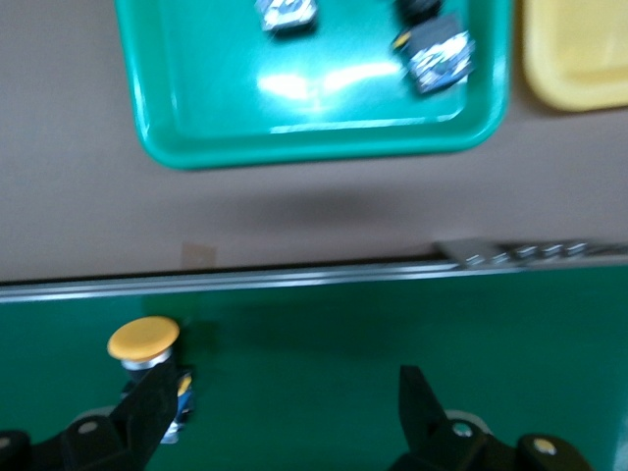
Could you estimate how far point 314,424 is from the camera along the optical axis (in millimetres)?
258

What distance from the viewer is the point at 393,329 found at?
9.36 inches

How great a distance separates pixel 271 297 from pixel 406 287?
3.30 inches

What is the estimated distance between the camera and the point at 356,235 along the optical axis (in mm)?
295

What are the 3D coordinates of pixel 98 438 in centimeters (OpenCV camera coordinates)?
(-5.9, 5.4, 10.1)

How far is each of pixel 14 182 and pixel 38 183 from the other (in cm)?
2.1

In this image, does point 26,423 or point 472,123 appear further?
point 26,423

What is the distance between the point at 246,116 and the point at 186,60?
5.8 cm

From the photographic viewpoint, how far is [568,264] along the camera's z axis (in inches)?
8.71

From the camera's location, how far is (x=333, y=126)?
27.6cm

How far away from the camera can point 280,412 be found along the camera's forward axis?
25.7 centimetres

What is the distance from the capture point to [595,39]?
251mm

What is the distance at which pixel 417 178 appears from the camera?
281mm

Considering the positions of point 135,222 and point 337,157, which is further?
point 135,222

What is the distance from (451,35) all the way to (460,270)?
144mm

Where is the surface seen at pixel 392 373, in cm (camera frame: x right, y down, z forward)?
(4.9, 8.8, 24.5)

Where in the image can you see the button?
[146, 365]

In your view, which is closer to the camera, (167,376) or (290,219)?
(167,376)
